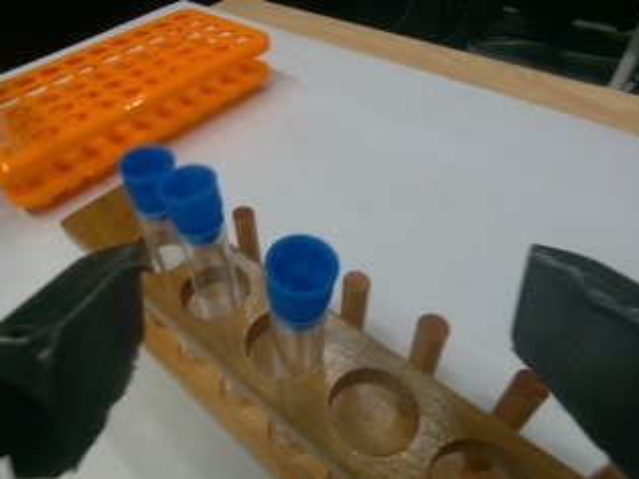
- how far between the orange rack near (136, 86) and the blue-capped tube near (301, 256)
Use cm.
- 28.4 cm.
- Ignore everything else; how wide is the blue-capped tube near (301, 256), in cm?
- 1.3 cm.
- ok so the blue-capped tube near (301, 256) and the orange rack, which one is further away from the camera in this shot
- The orange rack.
